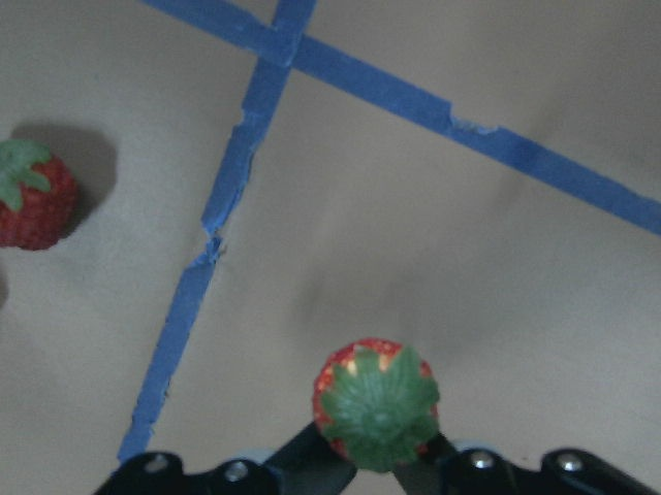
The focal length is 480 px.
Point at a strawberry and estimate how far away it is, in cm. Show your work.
Position in the image: (375, 397)
Edges: (376, 338), (376, 470)
Size in the image = 470 - 338 = 132 px
True size ~ 3.2 cm
Distance from the camera = focal length * true size / size in the image = 480 * 3.2 / 132 = 11.6 cm
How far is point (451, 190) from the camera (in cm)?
15.6
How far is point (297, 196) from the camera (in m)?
0.15
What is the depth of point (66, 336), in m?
0.17
